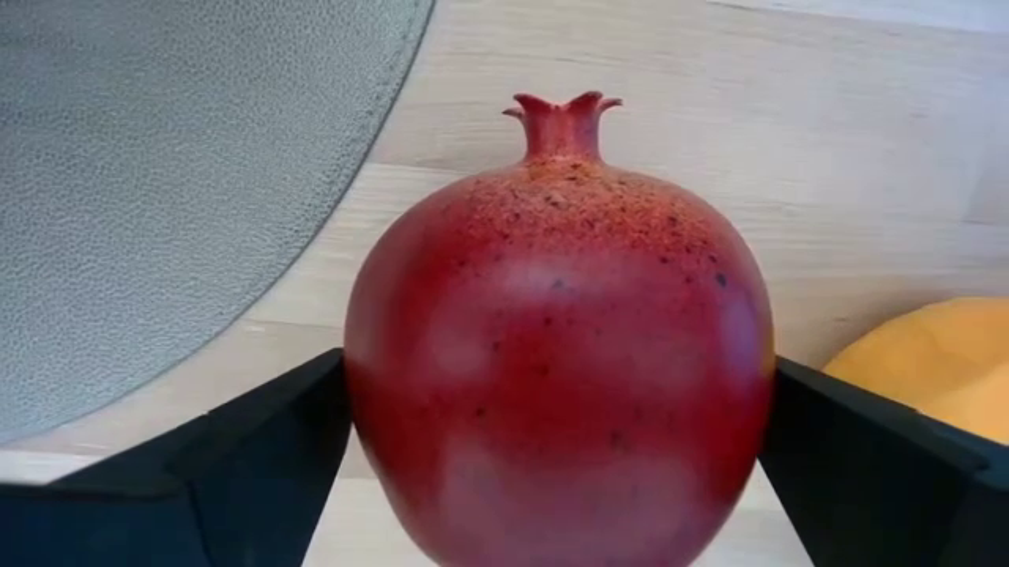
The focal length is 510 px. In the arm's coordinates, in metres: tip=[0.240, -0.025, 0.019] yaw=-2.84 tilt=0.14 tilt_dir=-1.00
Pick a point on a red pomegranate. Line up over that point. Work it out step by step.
Red pomegranate: pixel (562, 340)
Going straight down, the gripper lands at: (554, 366)
Error right in the image ≈ -0.001 m
Error up in the image ≈ 0.020 m
Image right, in the arm's axes = (cos(yaw), sin(yaw)) = (cos(-2.84), sin(-2.84)) = (-0.955, -0.297)
Image up, in the arm's axes = (-sin(yaw), cos(yaw)) = (0.297, -0.955)
Move = error right * image right + error up * image up = -0.001 * (-0.955, -0.297) + 0.020 * (0.297, -0.955) = (0.007, -0.019) m
Goal = tip + move = (0.240, -0.025) + (0.007, -0.019) = (0.247, -0.044) m
Length of the move = sqrt(0.007^2 + (-0.019)^2) = 0.02025 m
Already lined up (within 0.02 m)? 0.02025 >= 0.02, so no
